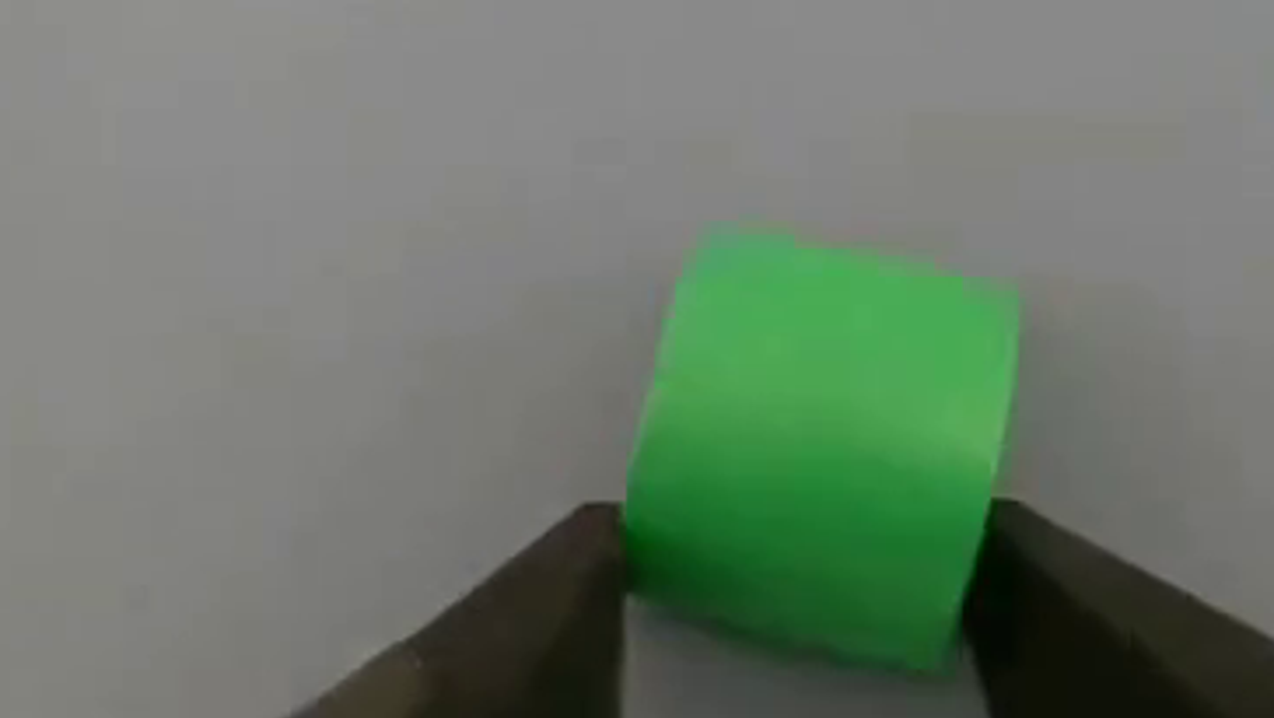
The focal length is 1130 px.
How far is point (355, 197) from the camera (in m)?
0.123
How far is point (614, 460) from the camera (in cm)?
11.5
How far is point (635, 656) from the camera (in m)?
0.111
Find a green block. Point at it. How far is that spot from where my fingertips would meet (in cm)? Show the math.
Where the fingertips would meet: at (796, 542), depth ≈ 10.9 cm
Green block: at (820, 450), depth ≈ 9.2 cm
Forward = object depth − fingertip depth = 9.2 − 10.9 = -1.7 cm
Right of the fingertips ≈ 0.0 cm
Down from the fingertips ≈ -1.0 cm
Total distance = √(forward² + right² + down²) = √((-1.7)² + 0.0² + (-1.0)²) = 2.0 cm
